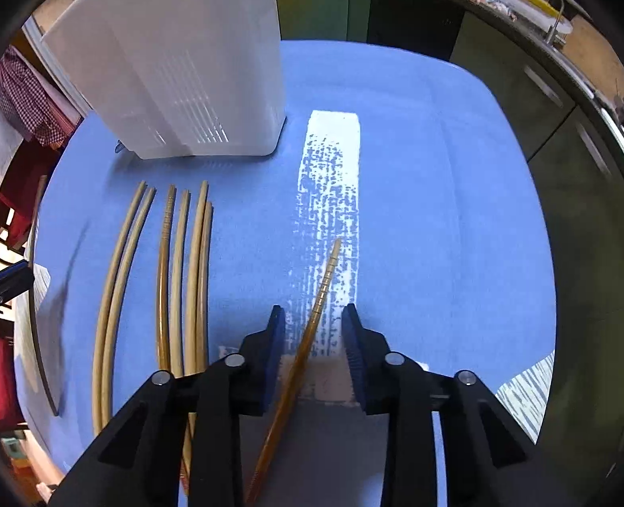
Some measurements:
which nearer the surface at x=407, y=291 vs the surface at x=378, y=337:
The surface at x=378, y=337.
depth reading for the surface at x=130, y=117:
0.116 m.
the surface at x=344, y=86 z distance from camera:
0.189 m.
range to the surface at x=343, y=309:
0.131 m.
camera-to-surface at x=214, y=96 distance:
0.108 m.
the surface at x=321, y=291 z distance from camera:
0.134 m.
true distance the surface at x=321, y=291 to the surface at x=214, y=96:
0.126 m.
